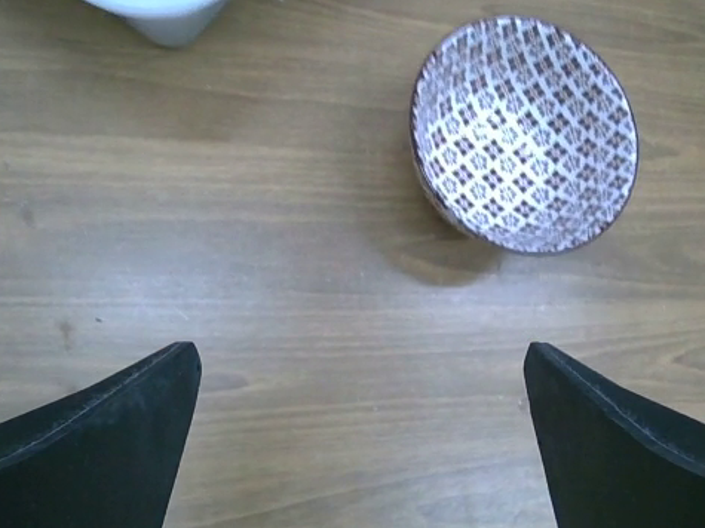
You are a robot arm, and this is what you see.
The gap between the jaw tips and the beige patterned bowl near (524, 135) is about 0.218 m.
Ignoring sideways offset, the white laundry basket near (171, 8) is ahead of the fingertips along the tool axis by 0.118 m.
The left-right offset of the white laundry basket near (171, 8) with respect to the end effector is 0.067 m left.
